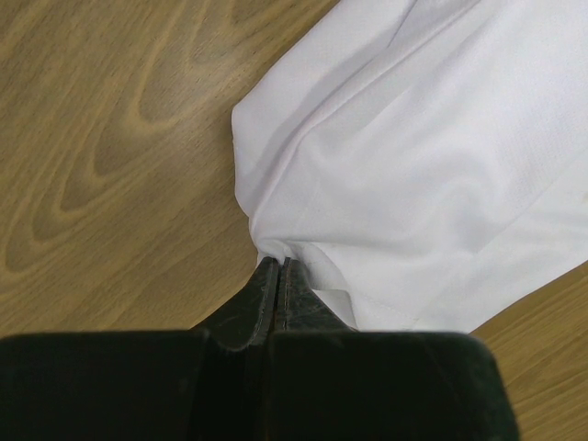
Question: Given 40 cm, is pixel x=254, y=248 nearer the camera than that?
Answer: Yes.

Question: How much further from the camera does pixel x=35, y=241 appear to be than pixel x=505, y=15?
Answer: My estimate is 4 cm.

Question: Pixel x=375, y=219 is how far from pixel x=136, y=114?
Answer: 12 cm

Question: Where along the depth axis is pixel x=375, y=219, counting from the camera?
Answer: 17 cm from the camera.

Question: Judging from the image, how far is pixel x=396, y=192 from pixel x=250, y=229?
Answer: Around 7 cm.

